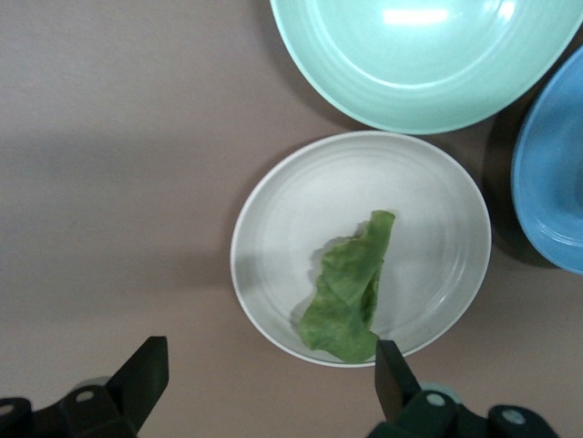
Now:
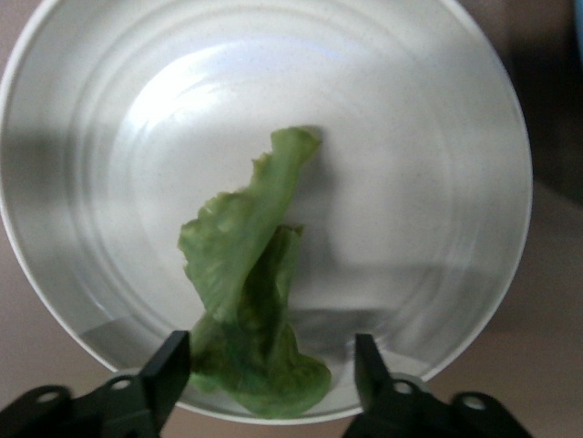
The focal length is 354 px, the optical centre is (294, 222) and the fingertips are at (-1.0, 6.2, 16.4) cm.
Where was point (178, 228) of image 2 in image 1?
[308, 253]
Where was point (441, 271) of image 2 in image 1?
[440, 289]
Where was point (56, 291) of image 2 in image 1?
[240, 276]
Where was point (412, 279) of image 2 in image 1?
[424, 292]
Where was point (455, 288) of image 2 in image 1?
[445, 299]
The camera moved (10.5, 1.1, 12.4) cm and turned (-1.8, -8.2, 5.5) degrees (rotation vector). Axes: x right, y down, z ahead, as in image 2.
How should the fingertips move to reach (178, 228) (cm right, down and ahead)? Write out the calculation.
In image 1: (308, 253)
Lens distortion: small
Corrected for the turn = (308, 253) rotated by (1.8, 8.2, -5.5) degrees = (362, 238)
Disparity in x = 362 - 178 = 184 px
Pixels from centre = 362 - 294 = 68 px
Depth = (focal length * move right - pixels from centre * move ahead) / disparity = (354 * 10.5 - 68 * 12.4) / 184 = (3717 - 843.2) / 184 = 2873.8 / 184 = 15.6 cm
Right of the camera = (x - centre x) * depth / focal length = (178 - 294) * 15.6 / 354 = -5.1 cm
Down from the camera = (y - centre y) * depth / focal length = (228 - 222) * 15.6 / 354 = 0.3 cm
From the fingertips = (right, down, depth) - fingertips = (-5.1, 0.3, 15.6) - (-1.0, 6.2, 16.4) = (-4.1, -5.9, -0.8) cm
Between the fingers? no
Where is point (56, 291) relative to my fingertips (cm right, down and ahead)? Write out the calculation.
In image 1: (240, 276)
Lens distortion: small
Corrected for the turn = (240, 276) rotated by (1.8, 8.2, -5.5) degrees = (296, 267)
Disparity in x = 296 - 56 = 240 px
Pixels from centre = 296 - 294 = 2 px
Depth = (focal length * move right - pixels from centre * move ahead) / disparity = (354 * 10.5 - 2 * 12.4) / 240 = (3717 - 24.8) / 240 = 3692.2 / 240 = 15.4 cm
Right of the camera = (x - centre x) * depth / focal length = (56 - 294) * 15.4 / 354 = -10.4 cm
Down from the camera = (y - centre y) * depth / focal length = (291 - 222) * 15.4 / 354 = 3.0 cm
From the fingertips = (right, down, depth) - fingertips = (-10.4, 3.0, 15.4) - (-1.0, 6.2, 16.4) = (-9.4, -3.2, -1.0) cm
Between the fingers? no
